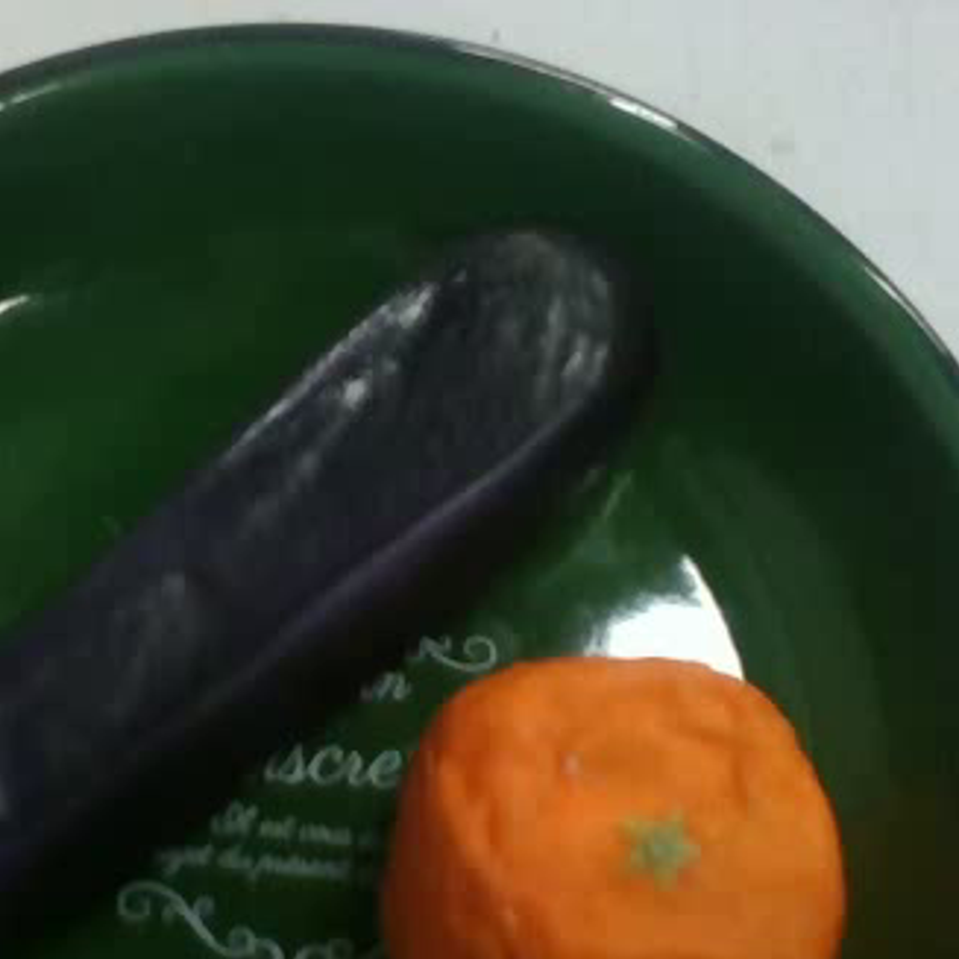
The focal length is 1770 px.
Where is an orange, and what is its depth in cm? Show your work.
Location: (614, 887)
Opposite edges: (385, 884), (843, 884)
Size in pixels = 843 - 385 = 458 px
Physical size ≈ 5.9 cm
Depth = focal length · physical size / size in pixels = 1770 · 5.9 / 458 = 22.8 cm
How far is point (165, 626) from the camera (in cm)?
24.1
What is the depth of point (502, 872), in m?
0.218
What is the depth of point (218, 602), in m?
0.243
